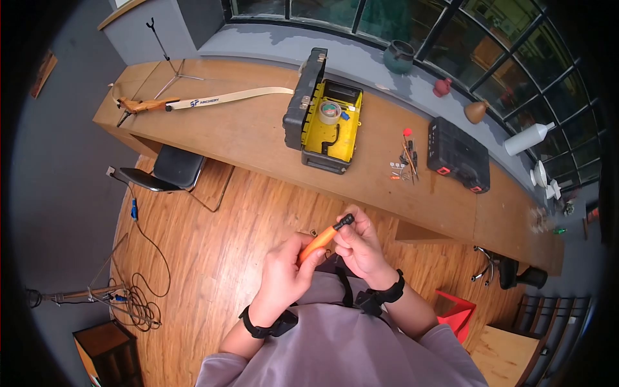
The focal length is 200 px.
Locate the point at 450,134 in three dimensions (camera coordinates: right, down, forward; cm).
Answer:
(65.8, -30.2, 73.6)

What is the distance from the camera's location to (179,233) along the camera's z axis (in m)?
1.384

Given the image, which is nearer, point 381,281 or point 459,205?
point 381,281

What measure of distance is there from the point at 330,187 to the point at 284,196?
2.723ft

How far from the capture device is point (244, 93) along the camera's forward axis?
74.8 cm

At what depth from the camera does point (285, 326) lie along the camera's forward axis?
317 mm

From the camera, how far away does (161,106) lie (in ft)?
2.317

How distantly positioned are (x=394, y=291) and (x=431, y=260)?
5.438 feet

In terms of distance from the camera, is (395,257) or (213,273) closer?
(213,273)

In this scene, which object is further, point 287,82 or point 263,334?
point 287,82

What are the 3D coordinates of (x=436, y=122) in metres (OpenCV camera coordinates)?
(0.602, -0.371, 0.770)

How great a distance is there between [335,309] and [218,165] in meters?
1.472

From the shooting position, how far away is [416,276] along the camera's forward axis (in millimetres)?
1528

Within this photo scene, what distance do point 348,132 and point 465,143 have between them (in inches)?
24.47

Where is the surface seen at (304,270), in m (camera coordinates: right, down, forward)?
(-0.012, 0.113, 0.296)

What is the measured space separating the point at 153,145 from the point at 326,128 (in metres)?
1.221

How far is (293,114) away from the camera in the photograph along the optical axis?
48.6cm

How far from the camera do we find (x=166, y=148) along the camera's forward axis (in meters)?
1.064

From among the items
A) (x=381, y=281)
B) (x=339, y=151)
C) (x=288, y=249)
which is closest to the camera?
(x=288, y=249)

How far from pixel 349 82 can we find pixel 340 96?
3.66 inches

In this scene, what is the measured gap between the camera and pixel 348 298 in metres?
0.388

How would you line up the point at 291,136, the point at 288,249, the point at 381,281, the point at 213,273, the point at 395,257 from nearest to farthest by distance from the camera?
the point at 288,249, the point at 381,281, the point at 291,136, the point at 213,273, the point at 395,257

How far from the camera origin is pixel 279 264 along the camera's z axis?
11.06 inches
